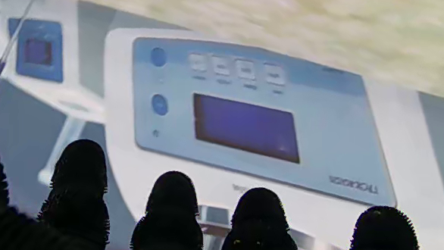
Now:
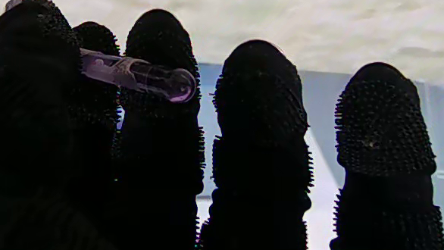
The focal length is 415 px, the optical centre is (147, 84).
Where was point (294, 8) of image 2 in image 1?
out of view
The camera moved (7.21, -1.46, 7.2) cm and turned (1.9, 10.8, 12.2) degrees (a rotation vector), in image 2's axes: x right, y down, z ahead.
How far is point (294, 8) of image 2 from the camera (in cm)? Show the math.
In image 1: out of view, so can't triangulate
Estimated depth ≈ 29.4 cm
